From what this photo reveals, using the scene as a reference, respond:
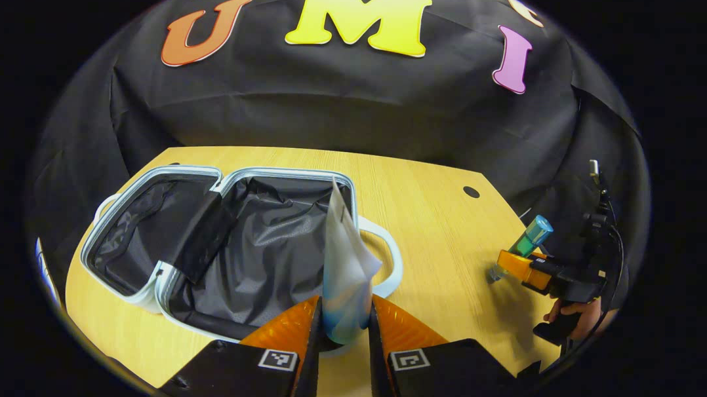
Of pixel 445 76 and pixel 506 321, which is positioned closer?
pixel 506 321

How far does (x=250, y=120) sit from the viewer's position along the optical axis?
49.8 centimetres

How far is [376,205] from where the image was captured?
417mm

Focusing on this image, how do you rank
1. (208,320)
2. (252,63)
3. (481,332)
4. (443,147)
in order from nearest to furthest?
(208,320) < (481,332) < (252,63) < (443,147)

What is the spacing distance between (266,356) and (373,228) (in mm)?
278

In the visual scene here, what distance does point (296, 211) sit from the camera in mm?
355

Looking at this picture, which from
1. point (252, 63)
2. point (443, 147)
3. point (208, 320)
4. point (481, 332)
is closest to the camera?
point (208, 320)

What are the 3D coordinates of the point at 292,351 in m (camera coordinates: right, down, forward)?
(-0.027, 0.078, 0.067)

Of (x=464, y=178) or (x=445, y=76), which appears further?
(x=464, y=178)

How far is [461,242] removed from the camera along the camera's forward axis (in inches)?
14.29

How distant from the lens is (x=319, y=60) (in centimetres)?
40.5

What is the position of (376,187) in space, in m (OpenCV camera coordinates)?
(0.052, -0.028, 0.470)

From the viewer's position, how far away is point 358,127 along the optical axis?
0.539 metres

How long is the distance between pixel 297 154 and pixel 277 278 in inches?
15.81

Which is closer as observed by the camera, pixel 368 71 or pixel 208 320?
pixel 208 320

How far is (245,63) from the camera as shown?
1.255 feet

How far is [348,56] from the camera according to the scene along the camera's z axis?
402 mm

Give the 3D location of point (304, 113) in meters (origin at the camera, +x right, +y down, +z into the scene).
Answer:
(-0.127, -0.258, 0.502)

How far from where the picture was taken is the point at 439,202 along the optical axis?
46.1 centimetres

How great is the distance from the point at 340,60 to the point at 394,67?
0.134 m

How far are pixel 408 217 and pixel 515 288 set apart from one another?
0.919ft

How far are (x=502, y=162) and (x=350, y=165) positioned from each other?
1.764 feet

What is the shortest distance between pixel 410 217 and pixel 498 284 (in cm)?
23.2
